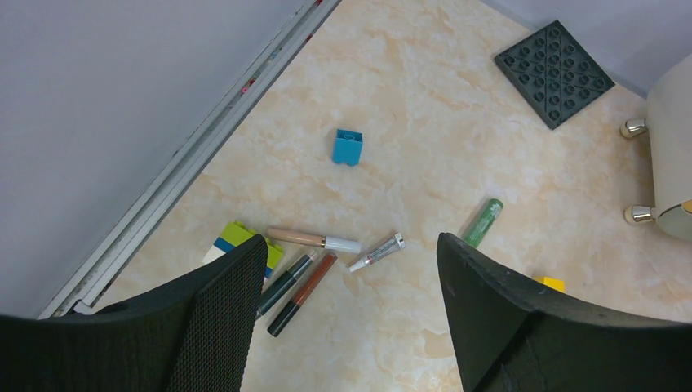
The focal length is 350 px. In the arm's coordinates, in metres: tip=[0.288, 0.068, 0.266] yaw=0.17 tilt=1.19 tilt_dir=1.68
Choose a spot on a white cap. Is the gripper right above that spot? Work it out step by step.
White cap: pixel (334, 244)
Spot straight below the gripper: (318, 284)
Error right in the picture: about 0.015 m
Error up in the picture: about 0.042 m
Picture right, in the arm's axes = (cos(yaw), sin(yaw)) = (cos(0.17), sin(0.17)) = (0.986, 0.169)
Picture up, in the arm's axes = (-sin(yaw), cos(yaw)) = (-0.169, 0.986)
Move = error right * picture right + error up * picture up = 0.015 * (0.986, 0.169) + 0.042 * (-0.169, 0.986) = (0.008, 0.044) m
New position = tip + move = (0.288, 0.068) + (0.008, 0.044) = (0.296, 0.112) m
Length of the move = sqrt(0.008^2 + 0.044^2) = 0.045 m
Lined up (within 0.02 m)? 0.045 >= 0.02, so no
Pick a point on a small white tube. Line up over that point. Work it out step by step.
Small white tube: pixel (395, 244)
Spot straight below the gripper: (318, 284)
Error right in the picture: about 0.084 m
Error up in the picture: about 0.045 m
Picture right, in the arm's axes = (cos(yaw), sin(yaw)) = (cos(0.17), sin(0.17)) = (0.986, 0.169)
Picture up, in the arm's axes = (-sin(yaw), cos(yaw)) = (-0.169, 0.986)
Move = error right * picture right + error up * picture up = 0.084 * (0.986, 0.169) + 0.045 * (-0.169, 0.986) = (0.075, 0.059) m
New position = tip + move = (0.288, 0.068) + (0.075, 0.059) = (0.363, 0.127) m
Length of the move = sqrt(0.075^2 + 0.059^2) = 0.095 m
Lined up to begin with (within 0.02 m)? 0.095 >= 0.02, so no
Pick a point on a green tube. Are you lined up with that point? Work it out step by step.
Green tube: pixel (481, 224)
Spot straight below the gripper: (318, 284)
Error right in the picture: about 0.188 m
Error up in the picture: about 0.070 m
Picture right, in the arm's axes = (cos(yaw), sin(yaw)) = (cos(0.17), sin(0.17)) = (0.986, 0.169)
Picture up, in the arm's axes = (-sin(yaw), cos(yaw)) = (-0.169, 0.986)
Move = error right * picture right + error up * picture up = 0.188 * (0.986, 0.169) + 0.070 * (-0.169, 0.986) = (0.174, 0.101) m
New position = tip + move = (0.288, 0.068) + (0.174, 0.101) = (0.462, 0.169) m
Length of the move = sqrt(0.174^2 + 0.101^2) = 0.201 m
Lined up (within 0.02 m)? 0.201 >= 0.02, so no
